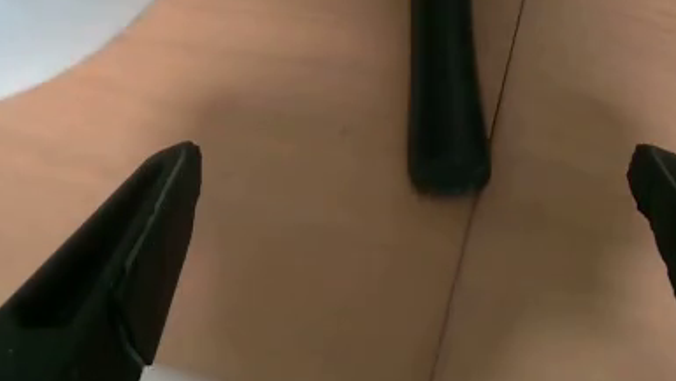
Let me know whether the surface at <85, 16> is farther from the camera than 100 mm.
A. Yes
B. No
A

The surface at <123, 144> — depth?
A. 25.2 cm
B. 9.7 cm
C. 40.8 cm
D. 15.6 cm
D

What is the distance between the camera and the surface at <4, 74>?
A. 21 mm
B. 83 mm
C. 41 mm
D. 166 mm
D

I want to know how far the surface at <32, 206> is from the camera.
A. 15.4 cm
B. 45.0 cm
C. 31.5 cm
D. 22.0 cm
A

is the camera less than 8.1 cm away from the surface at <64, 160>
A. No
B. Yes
A

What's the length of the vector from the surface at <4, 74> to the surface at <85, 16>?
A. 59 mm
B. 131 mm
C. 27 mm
C

